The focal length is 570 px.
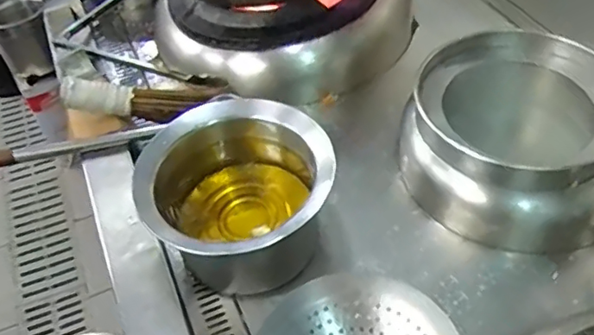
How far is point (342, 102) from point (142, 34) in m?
0.463

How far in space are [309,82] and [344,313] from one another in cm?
47.8

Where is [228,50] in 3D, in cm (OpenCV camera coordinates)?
(-12.9, -21.9, 106.6)

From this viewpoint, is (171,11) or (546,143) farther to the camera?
(171,11)

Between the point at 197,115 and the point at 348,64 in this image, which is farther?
the point at 348,64

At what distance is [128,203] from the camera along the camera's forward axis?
932 millimetres

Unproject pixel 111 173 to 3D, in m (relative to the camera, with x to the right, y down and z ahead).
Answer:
(-0.302, 0.009, 0.926)

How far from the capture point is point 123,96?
954 mm

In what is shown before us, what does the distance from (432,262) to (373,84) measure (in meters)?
0.413

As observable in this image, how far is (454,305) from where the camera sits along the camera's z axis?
790mm

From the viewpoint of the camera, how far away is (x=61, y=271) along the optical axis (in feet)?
5.512

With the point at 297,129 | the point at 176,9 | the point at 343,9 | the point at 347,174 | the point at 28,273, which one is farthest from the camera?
the point at 28,273

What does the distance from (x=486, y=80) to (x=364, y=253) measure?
354mm

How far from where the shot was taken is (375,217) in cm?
88.6

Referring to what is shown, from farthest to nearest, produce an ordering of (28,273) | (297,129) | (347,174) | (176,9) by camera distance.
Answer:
(28,273), (176,9), (347,174), (297,129)

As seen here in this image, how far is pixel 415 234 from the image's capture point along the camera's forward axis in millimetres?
875

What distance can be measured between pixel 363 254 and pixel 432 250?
0.348 ft

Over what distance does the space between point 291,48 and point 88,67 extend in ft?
1.264

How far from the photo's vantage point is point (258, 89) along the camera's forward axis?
43.52 inches

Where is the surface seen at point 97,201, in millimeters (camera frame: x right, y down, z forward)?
(-325, 56, 928)

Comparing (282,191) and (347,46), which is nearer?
(282,191)

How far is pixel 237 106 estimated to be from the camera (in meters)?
0.838

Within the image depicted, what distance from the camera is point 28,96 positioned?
1791 mm
